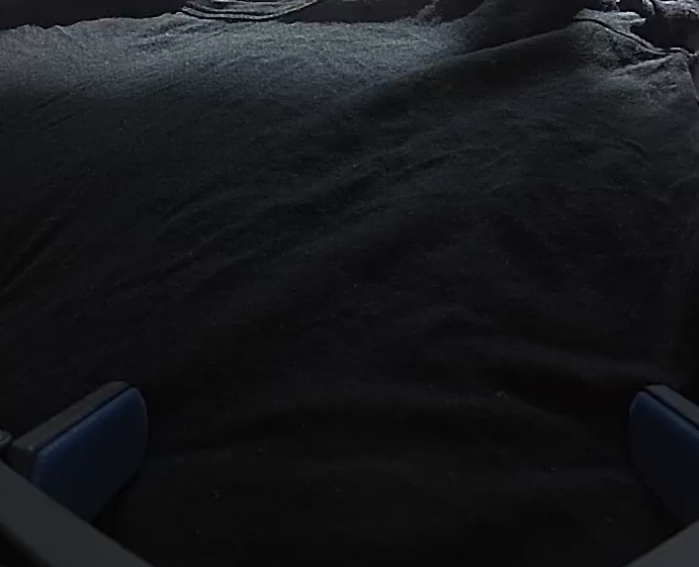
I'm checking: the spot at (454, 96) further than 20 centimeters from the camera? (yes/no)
Yes.
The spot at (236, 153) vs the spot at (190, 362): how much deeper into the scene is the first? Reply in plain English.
Roughly 6.4 centimeters.
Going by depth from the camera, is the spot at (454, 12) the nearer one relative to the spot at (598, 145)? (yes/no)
No.
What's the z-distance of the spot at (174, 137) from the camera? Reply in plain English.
I'd say 23.9 centimeters.
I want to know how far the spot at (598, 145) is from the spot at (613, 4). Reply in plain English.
Approximately 12.6 centimeters.
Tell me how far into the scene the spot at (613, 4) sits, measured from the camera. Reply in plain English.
Roughly 29.9 centimeters.
